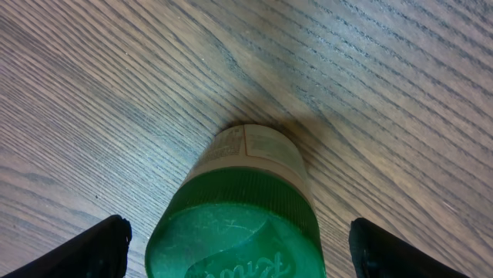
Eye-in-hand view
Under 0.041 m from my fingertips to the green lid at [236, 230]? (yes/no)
yes

